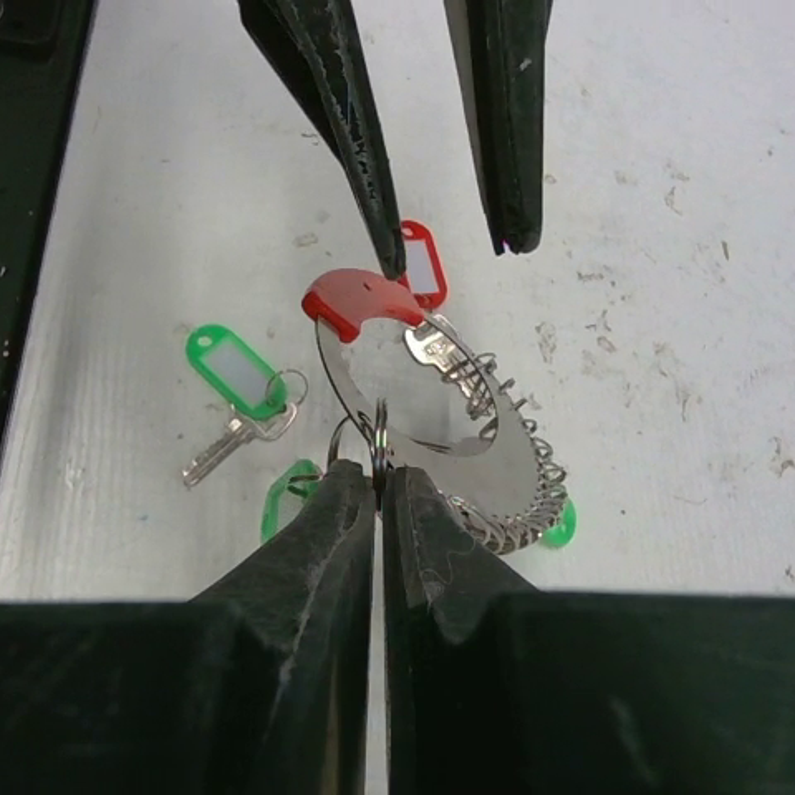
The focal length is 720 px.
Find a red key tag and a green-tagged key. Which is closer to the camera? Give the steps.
Red key tag: at (424, 264), depth ≈ 34.3 cm
Green-tagged key: at (224, 360), depth ≈ 29.7 cm
Depths: 29.7 < 34.3
Closer to the camera: green-tagged key
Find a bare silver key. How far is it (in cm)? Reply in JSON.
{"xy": [244, 429], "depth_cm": 28.9}
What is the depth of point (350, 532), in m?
0.104
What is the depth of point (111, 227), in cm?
30.9
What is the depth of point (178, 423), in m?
0.283
